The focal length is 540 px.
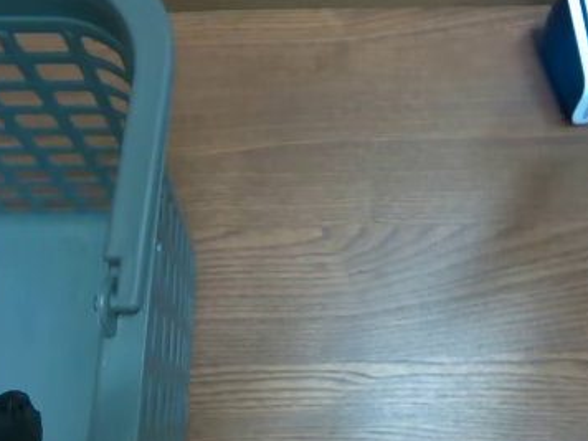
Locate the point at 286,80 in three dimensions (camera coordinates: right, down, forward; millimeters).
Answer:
(-7, -143, 555)

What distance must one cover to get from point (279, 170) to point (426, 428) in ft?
0.87

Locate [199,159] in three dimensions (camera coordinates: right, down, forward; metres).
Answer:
(-0.091, -0.059, 0.527)

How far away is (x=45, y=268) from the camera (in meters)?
0.49

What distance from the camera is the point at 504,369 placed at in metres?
0.44

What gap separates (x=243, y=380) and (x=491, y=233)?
25.7cm

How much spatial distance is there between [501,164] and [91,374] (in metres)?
0.41

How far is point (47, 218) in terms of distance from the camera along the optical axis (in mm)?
498

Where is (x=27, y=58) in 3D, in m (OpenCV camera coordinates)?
(-0.141, -0.086, 0.294)

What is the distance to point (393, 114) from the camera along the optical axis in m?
0.53

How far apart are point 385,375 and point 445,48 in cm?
34.2

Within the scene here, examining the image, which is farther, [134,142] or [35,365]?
[35,365]

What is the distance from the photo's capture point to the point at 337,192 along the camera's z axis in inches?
19.98

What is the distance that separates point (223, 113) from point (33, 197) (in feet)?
0.62

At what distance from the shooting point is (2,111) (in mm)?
347

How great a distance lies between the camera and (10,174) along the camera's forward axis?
430mm

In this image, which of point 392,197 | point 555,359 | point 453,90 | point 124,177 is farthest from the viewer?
point 453,90

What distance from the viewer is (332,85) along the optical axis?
0.55 meters

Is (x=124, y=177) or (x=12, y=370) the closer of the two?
(x=124, y=177)

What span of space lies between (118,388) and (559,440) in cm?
38.1

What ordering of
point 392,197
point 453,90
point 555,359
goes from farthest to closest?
point 453,90 → point 392,197 → point 555,359

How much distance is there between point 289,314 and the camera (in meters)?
0.47

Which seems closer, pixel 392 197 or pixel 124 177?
pixel 124 177
